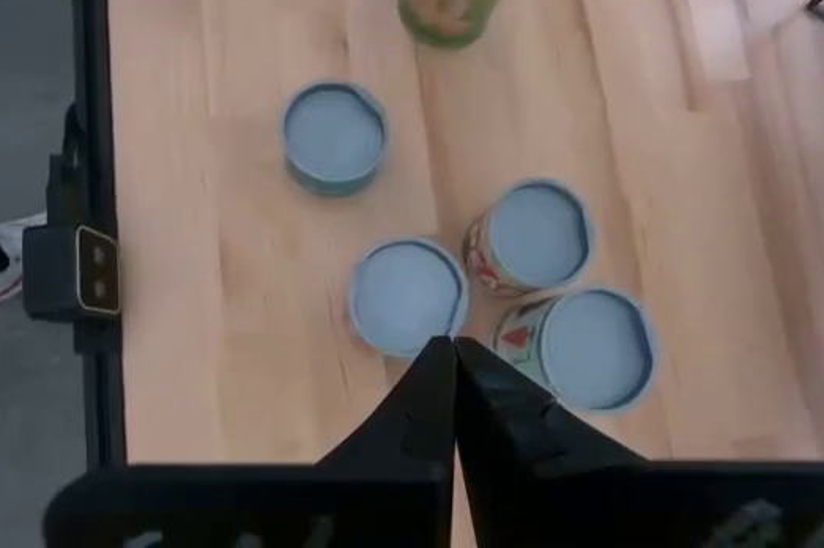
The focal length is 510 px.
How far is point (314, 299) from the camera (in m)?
0.31
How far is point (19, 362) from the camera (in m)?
1.00
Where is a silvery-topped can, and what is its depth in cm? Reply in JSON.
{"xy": [527, 248], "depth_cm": 29.0}
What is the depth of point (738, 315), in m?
0.37
